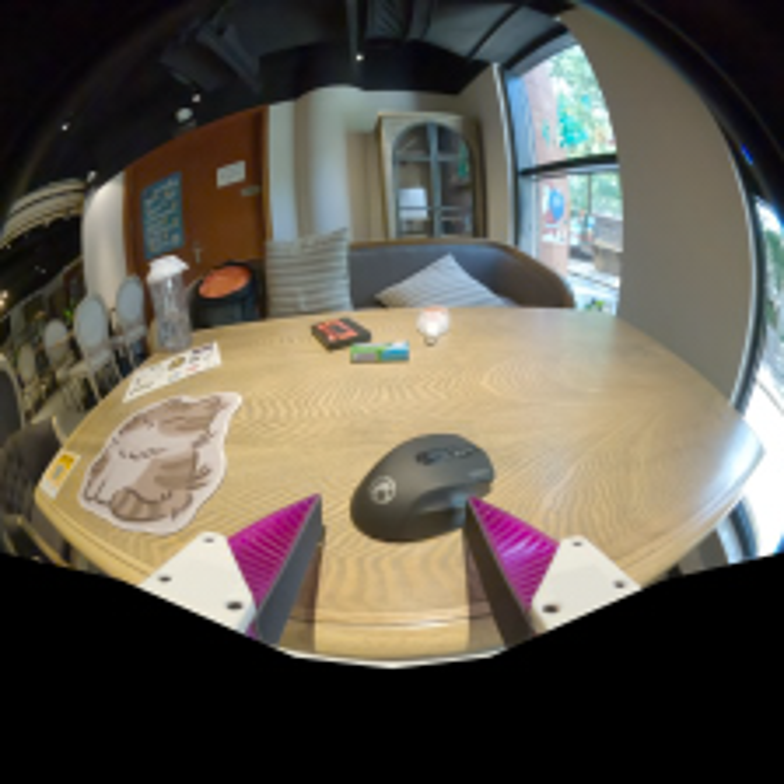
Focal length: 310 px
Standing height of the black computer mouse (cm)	3.8
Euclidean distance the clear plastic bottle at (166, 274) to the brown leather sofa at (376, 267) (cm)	112.2
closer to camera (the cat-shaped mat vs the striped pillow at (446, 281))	cat-shaped mat
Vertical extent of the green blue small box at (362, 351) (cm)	1.7
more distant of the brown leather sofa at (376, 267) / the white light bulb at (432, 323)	brown leather sofa
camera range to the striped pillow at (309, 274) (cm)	137.0
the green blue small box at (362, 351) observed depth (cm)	44.4
